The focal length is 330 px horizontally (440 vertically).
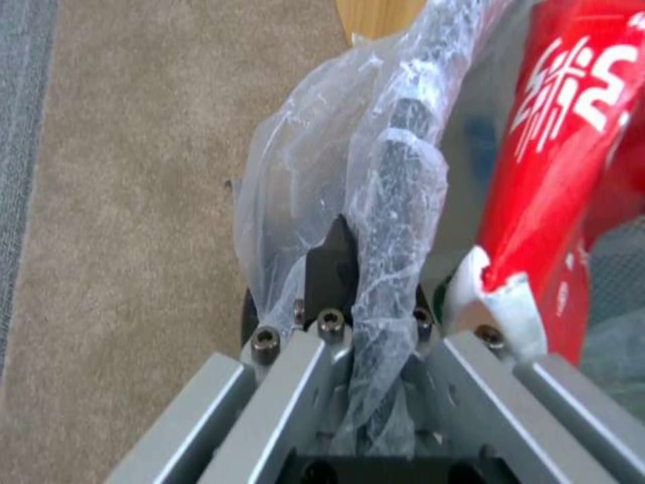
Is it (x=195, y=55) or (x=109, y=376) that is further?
(x=195, y=55)

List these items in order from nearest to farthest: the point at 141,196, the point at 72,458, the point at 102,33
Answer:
the point at 72,458 < the point at 141,196 < the point at 102,33

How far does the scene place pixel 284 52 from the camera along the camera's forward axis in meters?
0.607

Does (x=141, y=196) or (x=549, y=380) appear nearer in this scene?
(x=549, y=380)

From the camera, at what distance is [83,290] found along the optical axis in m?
0.424

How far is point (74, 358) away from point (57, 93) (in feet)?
1.183

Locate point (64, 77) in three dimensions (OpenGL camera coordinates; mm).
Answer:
(-444, 212, -559)

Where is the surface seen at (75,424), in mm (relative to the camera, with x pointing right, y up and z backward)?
(-279, -155, -367)

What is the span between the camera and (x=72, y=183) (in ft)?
1.582

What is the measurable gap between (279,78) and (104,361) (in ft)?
1.383

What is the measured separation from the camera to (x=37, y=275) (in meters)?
0.429

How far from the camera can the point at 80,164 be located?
496 mm

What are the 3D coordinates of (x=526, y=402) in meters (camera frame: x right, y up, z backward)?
(0.044, -0.026, -0.070)

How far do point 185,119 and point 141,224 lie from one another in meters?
0.155

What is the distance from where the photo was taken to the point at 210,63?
58.8 centimetres

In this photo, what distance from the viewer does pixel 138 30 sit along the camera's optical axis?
0.609 metres

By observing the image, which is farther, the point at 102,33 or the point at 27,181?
the point at 102,33

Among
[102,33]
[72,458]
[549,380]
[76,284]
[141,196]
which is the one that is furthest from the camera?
[102,33]

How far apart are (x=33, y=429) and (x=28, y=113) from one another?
38.6cm

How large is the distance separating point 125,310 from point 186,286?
7.8 cm

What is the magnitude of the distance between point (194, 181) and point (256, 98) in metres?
0.157

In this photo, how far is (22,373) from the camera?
15.11 inches

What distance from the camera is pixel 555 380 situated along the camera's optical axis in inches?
3.00
